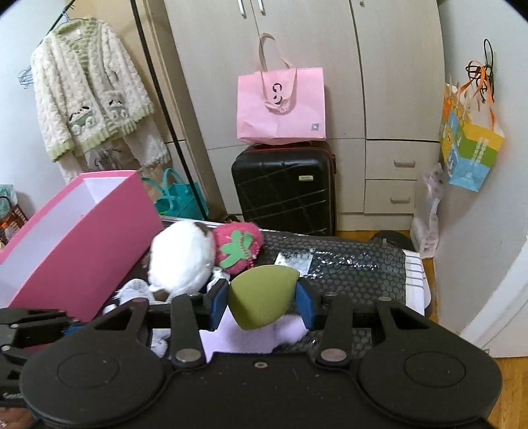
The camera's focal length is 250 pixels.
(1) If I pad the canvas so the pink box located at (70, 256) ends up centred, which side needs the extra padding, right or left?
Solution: Left
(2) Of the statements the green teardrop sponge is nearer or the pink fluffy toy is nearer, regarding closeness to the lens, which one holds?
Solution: The green teardrop sponge is nearer
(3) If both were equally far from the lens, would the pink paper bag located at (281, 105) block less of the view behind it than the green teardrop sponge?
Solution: No
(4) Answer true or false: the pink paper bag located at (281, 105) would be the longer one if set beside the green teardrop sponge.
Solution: True
